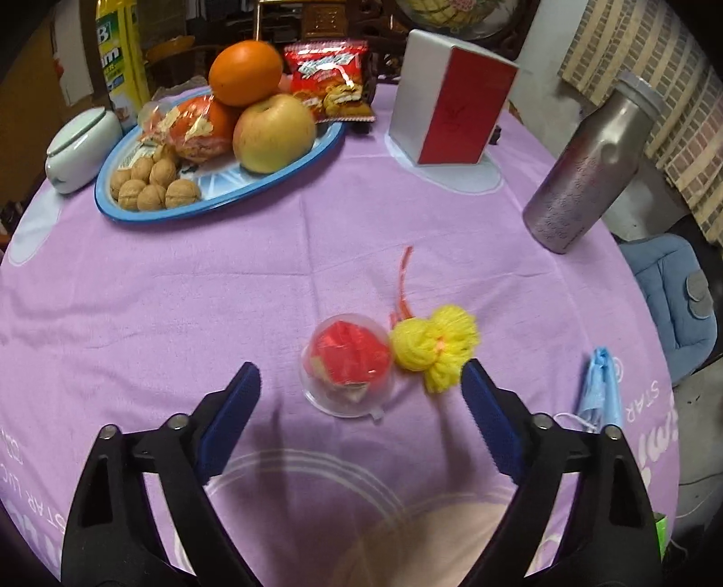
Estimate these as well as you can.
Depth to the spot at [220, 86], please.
0.173 m
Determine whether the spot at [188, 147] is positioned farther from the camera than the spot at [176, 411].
Yes
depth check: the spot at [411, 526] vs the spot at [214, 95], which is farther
The spot at [214, 95]
